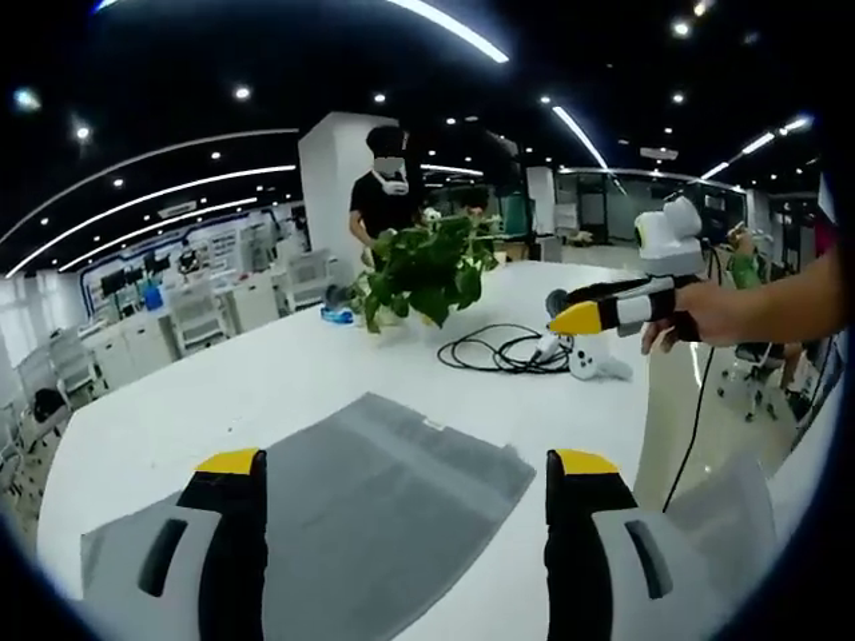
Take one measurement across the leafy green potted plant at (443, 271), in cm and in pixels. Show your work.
Real span ~ 41.1 cm
Endpoints: (351, 293), (496, 260)
Span in the image = sqrt((496 - 351)**2 + (293 - 260)**2) = 149 px
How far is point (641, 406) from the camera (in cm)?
36.9
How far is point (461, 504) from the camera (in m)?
0.289
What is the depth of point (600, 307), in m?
0.210
